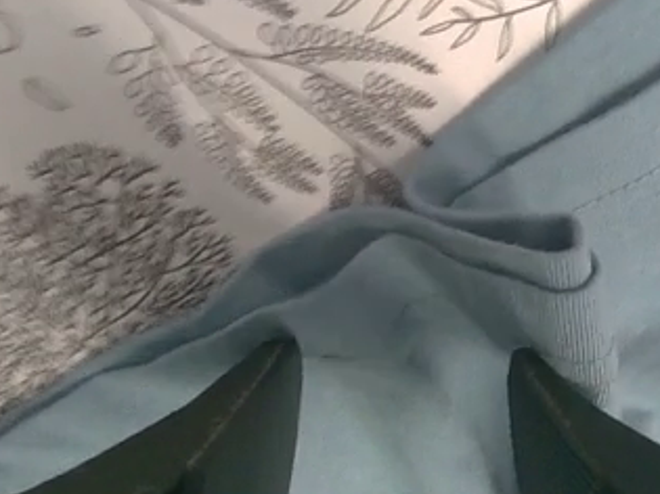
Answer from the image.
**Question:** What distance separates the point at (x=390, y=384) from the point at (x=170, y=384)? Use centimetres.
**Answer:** 4 cm

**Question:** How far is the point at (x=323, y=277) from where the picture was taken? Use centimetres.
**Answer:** 15 cm

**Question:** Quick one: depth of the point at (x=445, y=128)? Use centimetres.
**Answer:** 14 cm

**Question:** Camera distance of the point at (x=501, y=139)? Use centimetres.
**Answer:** 14 cm

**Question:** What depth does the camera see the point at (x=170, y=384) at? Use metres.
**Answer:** 0.16 m

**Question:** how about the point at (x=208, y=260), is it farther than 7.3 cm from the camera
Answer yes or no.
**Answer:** yes

